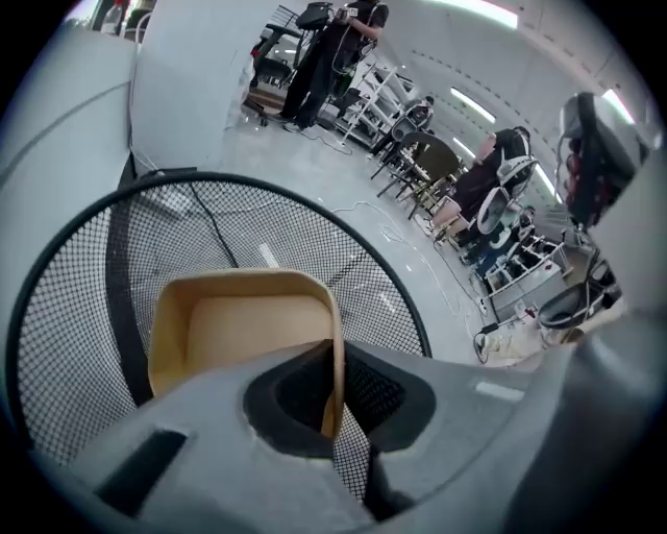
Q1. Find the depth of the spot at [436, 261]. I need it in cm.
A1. 117.6 cm.

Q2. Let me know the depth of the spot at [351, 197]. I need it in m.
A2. 0.916 m.

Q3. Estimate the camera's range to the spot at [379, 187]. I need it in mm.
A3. 1502 mm.

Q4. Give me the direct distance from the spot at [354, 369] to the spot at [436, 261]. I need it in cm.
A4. 138.3 cm.

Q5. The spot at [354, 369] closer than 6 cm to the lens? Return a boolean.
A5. False

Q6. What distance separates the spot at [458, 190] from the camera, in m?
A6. 1.176 m.

